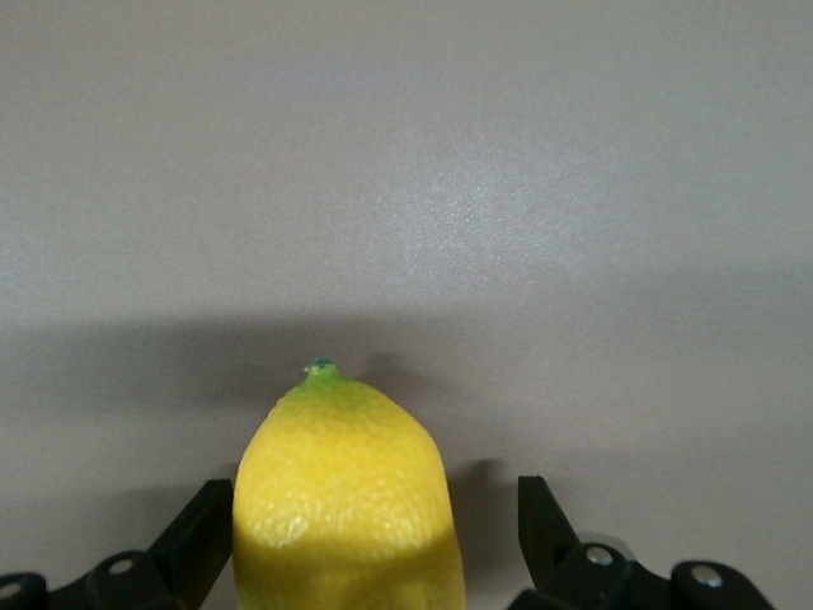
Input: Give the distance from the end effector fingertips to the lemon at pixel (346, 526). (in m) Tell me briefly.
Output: Approximately 0.054 m.
